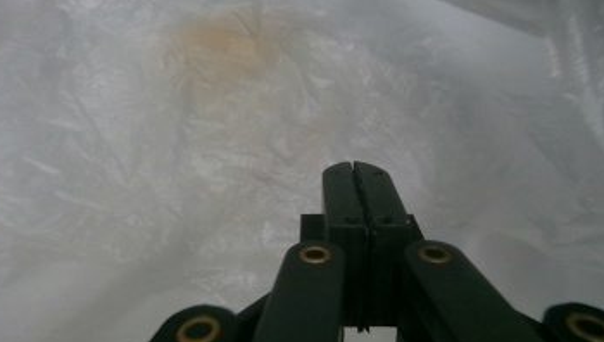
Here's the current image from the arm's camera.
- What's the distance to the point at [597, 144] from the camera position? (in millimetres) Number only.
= 247
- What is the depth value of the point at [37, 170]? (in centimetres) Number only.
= 21.3
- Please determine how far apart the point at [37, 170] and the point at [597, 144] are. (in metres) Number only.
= 0.352
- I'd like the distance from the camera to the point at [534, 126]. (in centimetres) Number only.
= 25.4
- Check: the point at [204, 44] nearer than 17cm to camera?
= No
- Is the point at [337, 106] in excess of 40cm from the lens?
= No
